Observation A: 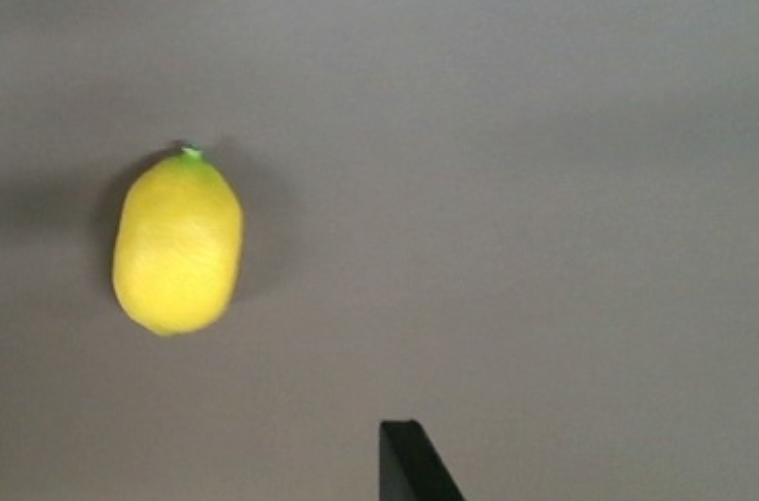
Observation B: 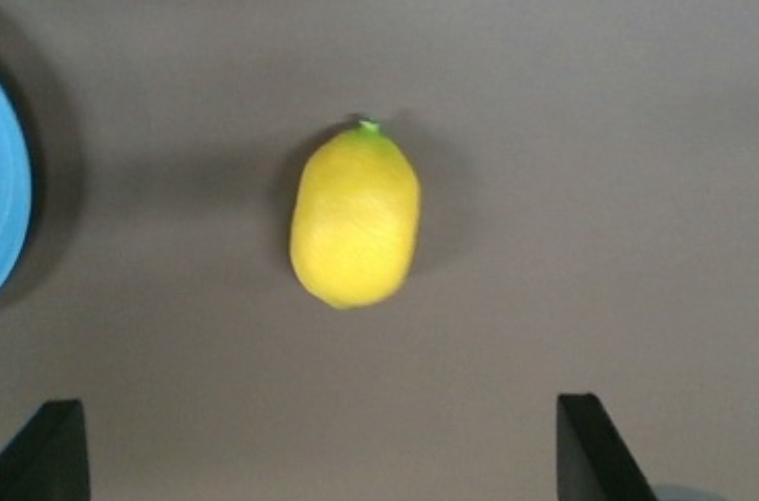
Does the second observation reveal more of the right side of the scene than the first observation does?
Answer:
no
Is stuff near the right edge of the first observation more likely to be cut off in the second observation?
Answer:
yes
